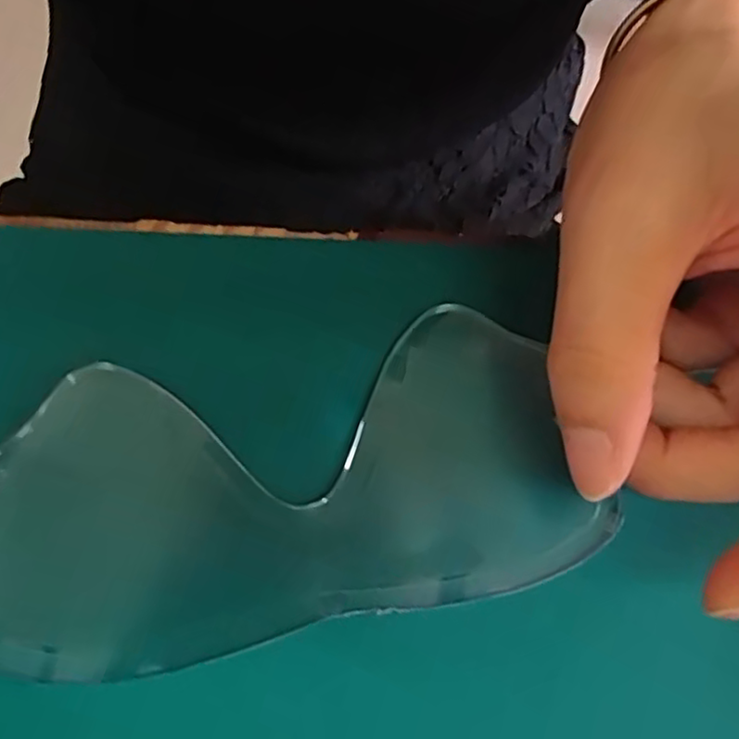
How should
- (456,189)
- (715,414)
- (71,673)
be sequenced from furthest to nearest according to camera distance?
1. (456,189)
2. (715,414)
3. (71,673)

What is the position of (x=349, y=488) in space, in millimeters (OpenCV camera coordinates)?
(-5, 26, 151)

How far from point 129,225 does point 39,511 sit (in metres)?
0.08

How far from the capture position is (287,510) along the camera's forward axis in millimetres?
147

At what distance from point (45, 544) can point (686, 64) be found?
17.2 centimetres

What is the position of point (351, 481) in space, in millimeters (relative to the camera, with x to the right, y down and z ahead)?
(-4, 25, 151)

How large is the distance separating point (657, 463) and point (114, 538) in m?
0.11

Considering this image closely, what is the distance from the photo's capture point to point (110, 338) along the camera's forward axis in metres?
0.17

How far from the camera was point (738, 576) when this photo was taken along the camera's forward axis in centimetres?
11.9

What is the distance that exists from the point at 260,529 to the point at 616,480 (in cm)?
7.4

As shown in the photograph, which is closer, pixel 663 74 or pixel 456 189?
pixel 663 74

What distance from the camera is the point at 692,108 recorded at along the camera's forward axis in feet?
0.46

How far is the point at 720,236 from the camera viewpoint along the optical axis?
0.430 ft

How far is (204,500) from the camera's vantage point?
0.15m

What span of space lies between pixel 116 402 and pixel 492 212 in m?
0.24

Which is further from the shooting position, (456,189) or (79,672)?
(456,189)

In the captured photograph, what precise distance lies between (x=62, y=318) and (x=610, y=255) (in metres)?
0.13

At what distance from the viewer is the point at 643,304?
13.2 cm

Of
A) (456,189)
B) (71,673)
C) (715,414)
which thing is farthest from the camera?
(456,189)

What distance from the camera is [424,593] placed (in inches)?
5.55

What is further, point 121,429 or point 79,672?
point 121,429

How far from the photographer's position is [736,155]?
131 millimetres

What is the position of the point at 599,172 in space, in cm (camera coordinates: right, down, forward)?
(4.7, -4.1, 14.0)
